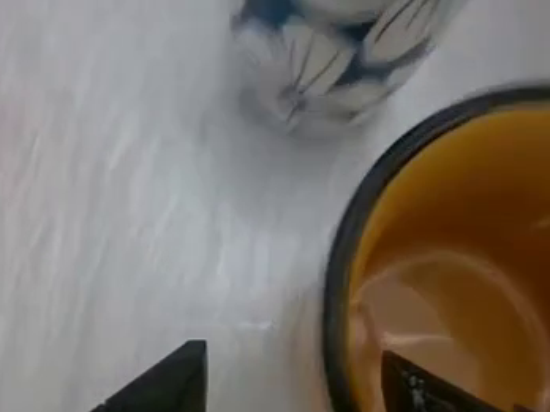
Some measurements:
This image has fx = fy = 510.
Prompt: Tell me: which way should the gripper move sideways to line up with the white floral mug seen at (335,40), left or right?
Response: right

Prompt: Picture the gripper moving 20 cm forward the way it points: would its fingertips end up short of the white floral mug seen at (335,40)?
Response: no

